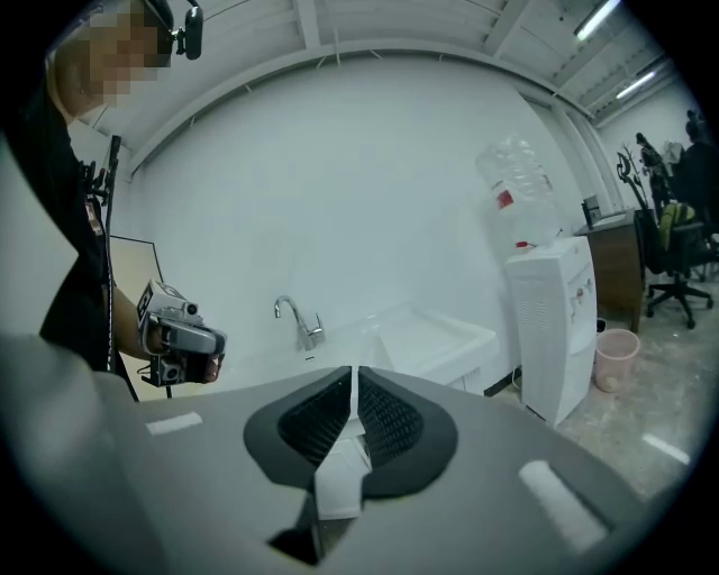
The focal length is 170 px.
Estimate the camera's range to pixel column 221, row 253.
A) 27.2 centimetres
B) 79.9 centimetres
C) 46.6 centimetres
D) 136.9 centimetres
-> B) 79.9 centimetres
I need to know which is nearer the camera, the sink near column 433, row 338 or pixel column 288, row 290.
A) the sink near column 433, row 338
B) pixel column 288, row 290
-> A) the sink near column 433, row 338
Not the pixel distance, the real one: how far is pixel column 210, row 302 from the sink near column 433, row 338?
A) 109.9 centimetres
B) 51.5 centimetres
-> A) 109.9 centimetres
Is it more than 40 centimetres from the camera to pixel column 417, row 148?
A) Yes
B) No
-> A) Yes
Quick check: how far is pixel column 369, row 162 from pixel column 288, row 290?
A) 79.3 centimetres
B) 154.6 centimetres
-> A) 79.3 centimetres
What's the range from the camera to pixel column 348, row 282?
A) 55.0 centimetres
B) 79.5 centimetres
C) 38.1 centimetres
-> B) 79.5 centimetres
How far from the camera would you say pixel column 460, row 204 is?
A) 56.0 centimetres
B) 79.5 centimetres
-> B) 79.5 centimetres
